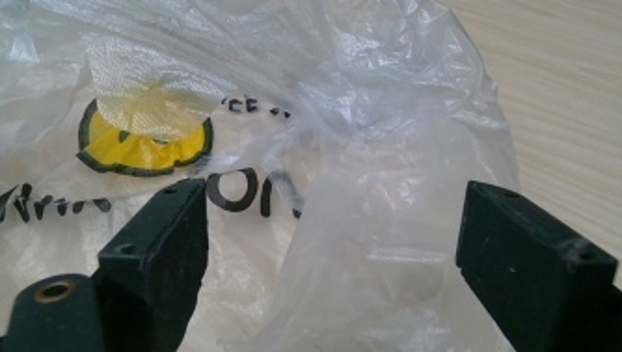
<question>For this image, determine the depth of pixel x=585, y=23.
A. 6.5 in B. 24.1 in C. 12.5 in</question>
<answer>C</answer>
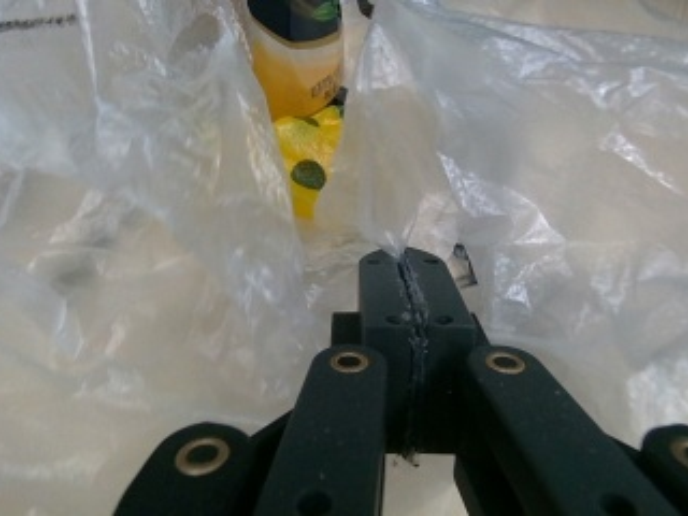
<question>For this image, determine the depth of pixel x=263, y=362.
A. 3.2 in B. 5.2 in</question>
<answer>B</answer>
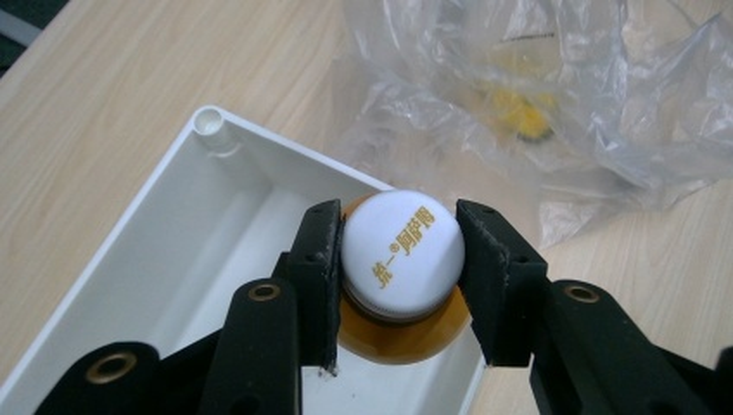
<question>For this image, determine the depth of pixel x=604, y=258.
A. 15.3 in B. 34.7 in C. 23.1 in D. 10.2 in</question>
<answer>D</answer>
